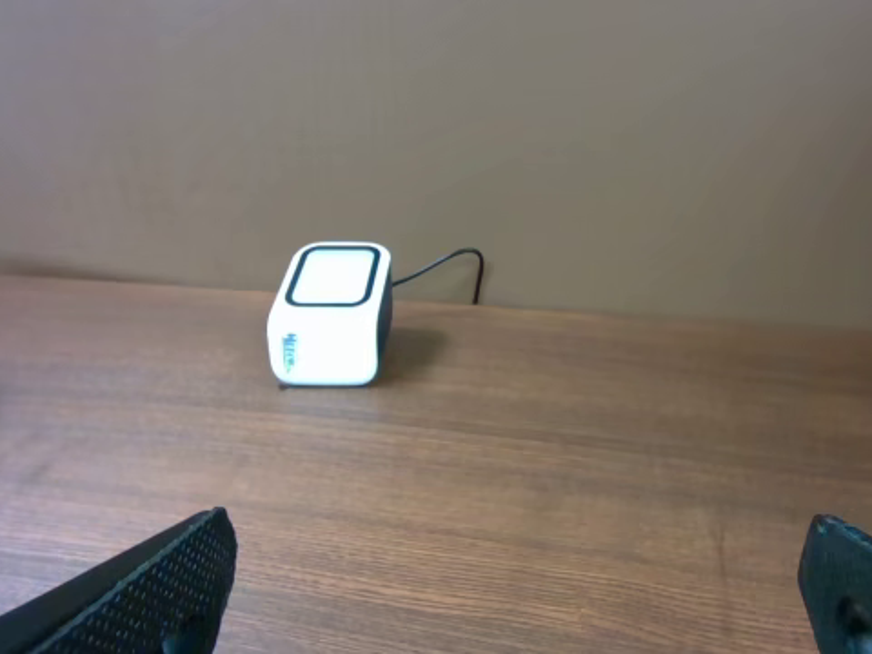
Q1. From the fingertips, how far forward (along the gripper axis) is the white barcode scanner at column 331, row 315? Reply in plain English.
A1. 0.367 m along the approach axis.

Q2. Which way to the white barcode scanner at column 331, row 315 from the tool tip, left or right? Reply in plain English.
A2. Left, no doubt.

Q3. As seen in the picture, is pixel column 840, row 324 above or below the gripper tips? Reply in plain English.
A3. In the picture, pixel column 840, row 324 is above the gripper tips.

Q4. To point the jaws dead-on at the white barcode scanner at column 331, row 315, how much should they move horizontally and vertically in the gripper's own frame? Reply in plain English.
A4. You'd move 0.154 m to the left and 0.121 m down.

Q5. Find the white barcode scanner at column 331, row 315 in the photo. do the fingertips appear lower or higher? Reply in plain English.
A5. In the photo, the fingertips appear lower than the white barcode scanner at column 331, row 315.

